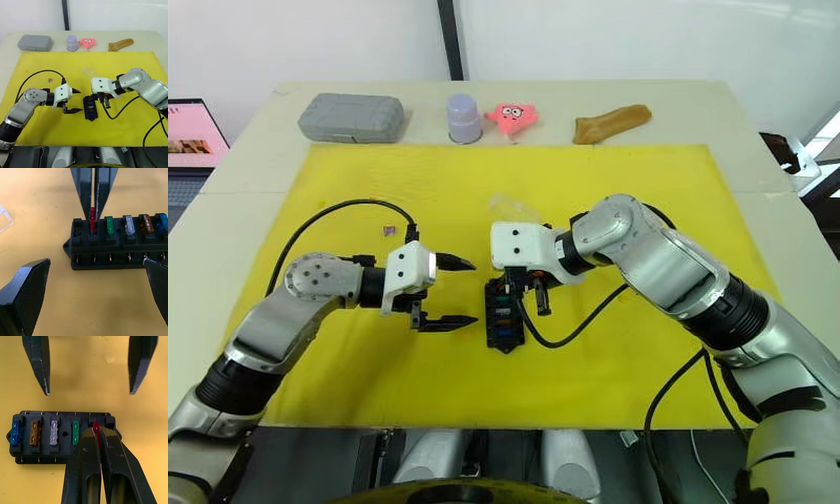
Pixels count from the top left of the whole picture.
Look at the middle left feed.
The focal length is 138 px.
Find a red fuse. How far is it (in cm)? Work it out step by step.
Position in the image: (92, 220)
Edges: (92, 207), (92, 232)
Apparent span = 232 - 207 = 25 px
Physical span ≈ 2.2 cm
Distance = focal length · physical span / apparent span = 138 · 2.2 / 25 = 12.1 cm
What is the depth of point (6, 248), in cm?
17.5
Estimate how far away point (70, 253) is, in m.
0.135
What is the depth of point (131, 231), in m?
0.123
